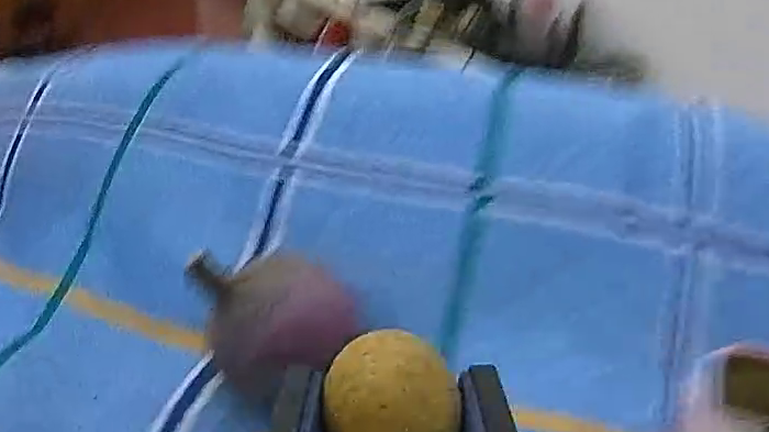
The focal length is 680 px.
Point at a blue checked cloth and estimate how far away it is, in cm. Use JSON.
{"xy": [575, 246], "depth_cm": 23.3}
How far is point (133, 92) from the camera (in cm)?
30.2
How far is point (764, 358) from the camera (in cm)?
16.2
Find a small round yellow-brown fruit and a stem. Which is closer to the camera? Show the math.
Small round yellow-brown fruit: at (391, 422), depth ≈ 10.5 cm
Stem: at (205, 273), depth ≈ 19.4 cm
Comparison: 10.5 < 19.4
Closer: small round yellow-brown fruit
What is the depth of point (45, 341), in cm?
23.2
